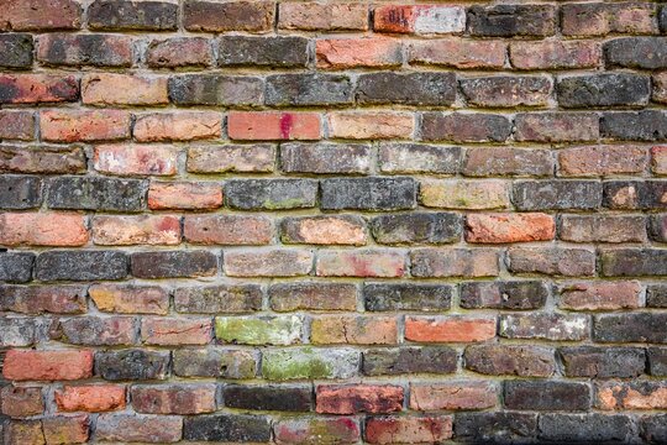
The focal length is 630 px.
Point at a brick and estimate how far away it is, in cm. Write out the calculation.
Position in the image: (406, 88)
Opposite edges: (356, 89), (455, 89)
Span in the image = 455 − 356 = 99 px
Actual span ≈ 22.5 cm
Distance from the camera = focal length × actual span ÷ span in the image = 630 × 22.5 ÷ 99 = 143.2 cm
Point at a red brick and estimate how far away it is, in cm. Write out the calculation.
Position in the image: (448, 329)
Opposite edges: (405, 329), (494, 329)
Span in the image = 494 − 405 = 89 px
Actual span ≈ 20.3 cm
Distance from the camera = focal length × actual span ÷ span in the image = 630 × 20.3 ÷ 89 = 143.7 cm
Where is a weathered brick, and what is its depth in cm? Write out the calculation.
Position in the image: (84, 50)
Opposite edges: (37, 48), (131, 51)
Span in the image = √((131 − 37)² + (51 − 48)²) = 94 px
Actual span ≈ 21.3 cm
Distance from the camera = focal length × actual span ÷ span in the image = 630 × 21.3 ÷ 94 = 142.8 cm
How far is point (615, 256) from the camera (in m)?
1.44
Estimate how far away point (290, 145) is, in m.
1.43
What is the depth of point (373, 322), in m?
1.44
